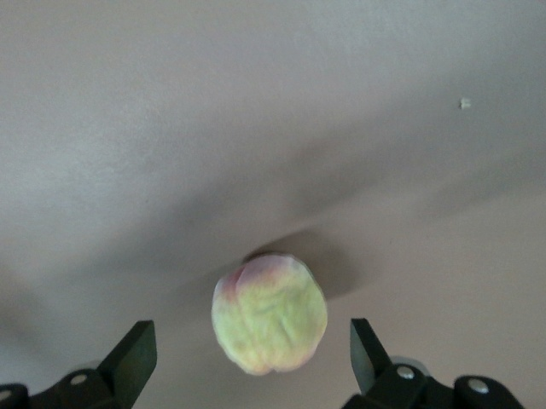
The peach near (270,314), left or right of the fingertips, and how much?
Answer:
Right by 8 millimeters
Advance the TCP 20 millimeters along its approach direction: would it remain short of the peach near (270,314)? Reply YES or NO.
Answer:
YES
